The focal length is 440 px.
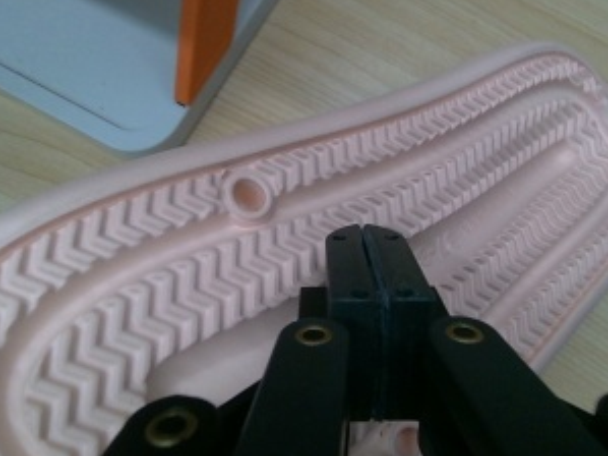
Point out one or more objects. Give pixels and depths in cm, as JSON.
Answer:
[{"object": "orange post", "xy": [204, 35], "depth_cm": 17.8}]

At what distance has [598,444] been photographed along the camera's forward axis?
0.047m

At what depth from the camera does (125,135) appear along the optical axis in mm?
194

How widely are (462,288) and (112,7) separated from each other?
20.3 centimetres

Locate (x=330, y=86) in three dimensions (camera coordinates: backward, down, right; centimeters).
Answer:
(-20.9, -6.7, 1.3)

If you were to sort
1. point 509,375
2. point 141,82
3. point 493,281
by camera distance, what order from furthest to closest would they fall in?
point 141,82 → point 493,281 → point 509,375

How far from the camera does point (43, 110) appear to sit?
201mm

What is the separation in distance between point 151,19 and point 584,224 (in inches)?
8.41

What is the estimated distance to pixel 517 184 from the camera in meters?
0.172

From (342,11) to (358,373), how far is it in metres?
0.193

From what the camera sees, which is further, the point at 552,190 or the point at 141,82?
the point at 141,82

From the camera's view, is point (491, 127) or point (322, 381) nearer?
point (322, 381)

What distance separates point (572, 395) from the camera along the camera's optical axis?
0.177 meters

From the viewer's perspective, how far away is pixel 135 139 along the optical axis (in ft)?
0.630

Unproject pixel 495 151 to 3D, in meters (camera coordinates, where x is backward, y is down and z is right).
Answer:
(-0.167, -0.029, 0.074)

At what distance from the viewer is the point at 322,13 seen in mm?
217

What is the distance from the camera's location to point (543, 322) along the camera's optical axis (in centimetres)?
16.1
